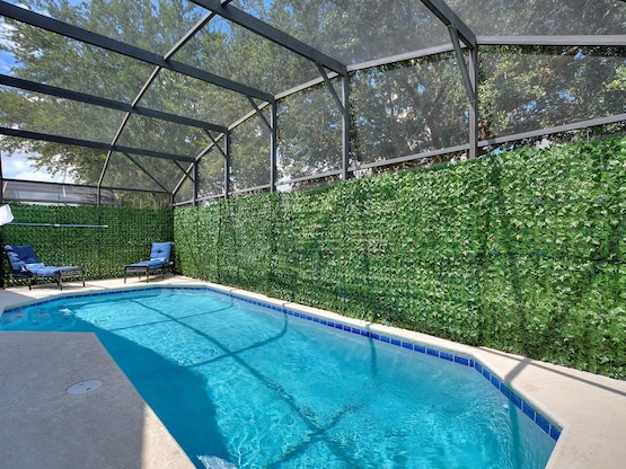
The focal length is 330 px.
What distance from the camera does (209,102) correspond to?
28.6 ft

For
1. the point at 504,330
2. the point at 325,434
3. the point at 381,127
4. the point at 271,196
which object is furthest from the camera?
the point at 271,196

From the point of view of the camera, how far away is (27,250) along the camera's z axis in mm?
9263

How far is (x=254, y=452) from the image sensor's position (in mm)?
2693

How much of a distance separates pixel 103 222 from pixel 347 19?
997 cm

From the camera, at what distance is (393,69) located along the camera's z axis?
6253 millimetres

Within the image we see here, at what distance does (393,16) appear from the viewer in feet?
18.2

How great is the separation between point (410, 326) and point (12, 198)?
38.7 ft

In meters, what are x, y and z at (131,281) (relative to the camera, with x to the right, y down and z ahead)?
(-5.96, 1.53, 10.60)

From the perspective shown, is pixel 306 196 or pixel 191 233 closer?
pixel 306 196

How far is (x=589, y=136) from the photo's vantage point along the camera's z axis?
4.38 meters

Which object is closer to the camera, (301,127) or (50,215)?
(301,127)

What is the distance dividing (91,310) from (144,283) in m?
2.81

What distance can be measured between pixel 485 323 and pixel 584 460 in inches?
89.5

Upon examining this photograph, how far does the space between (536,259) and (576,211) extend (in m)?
0.67

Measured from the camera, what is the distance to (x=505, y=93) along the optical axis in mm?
5017

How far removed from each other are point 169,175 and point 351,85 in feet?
26.3

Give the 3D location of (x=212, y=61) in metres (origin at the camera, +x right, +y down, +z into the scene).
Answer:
(-2.22, -3.83, 7.14)

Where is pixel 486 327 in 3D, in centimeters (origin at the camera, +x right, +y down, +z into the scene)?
(228, 122, 433)

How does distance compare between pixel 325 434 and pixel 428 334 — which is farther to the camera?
pixel 428 334

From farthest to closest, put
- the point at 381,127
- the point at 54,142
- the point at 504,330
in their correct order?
the point at 54,142, the point at 381,127, the point at 504,330

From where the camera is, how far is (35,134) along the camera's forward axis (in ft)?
27.9

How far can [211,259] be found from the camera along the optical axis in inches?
399
